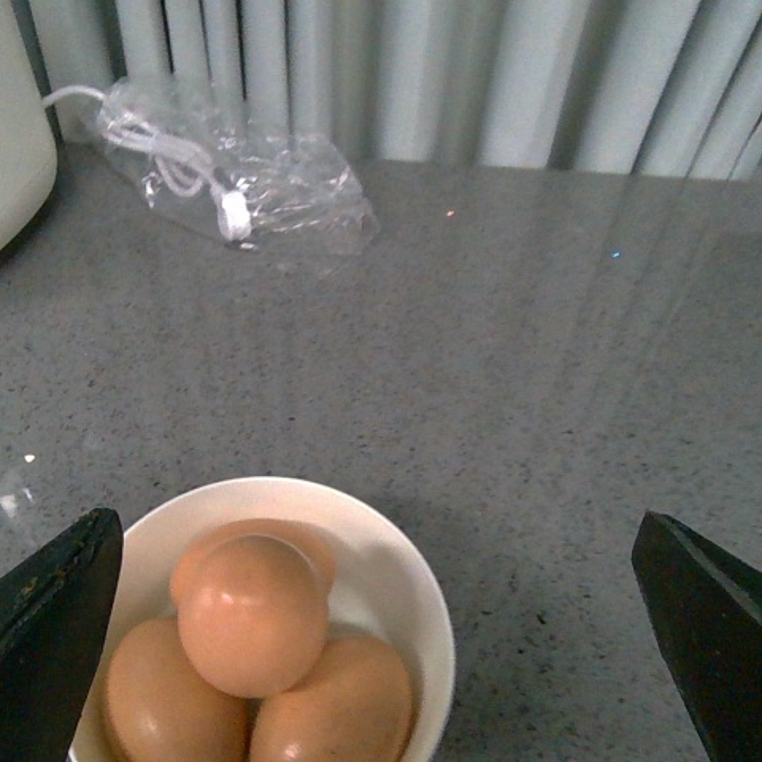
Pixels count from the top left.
Would the topmost egg near (x=254, y=610) make it through a 30 millimeters-wide passage? (Y/N)
N

What depth would a depth sensor at the camera report for the white bowl near (x=435, y=621)? Answer in millimeters.
197 millimeters

Find the real distance, not the image one, between the white bowl near (x=435, y=621) and the topmost egg near (x=254, y=610). Answer in millimeters.
64 millimeters

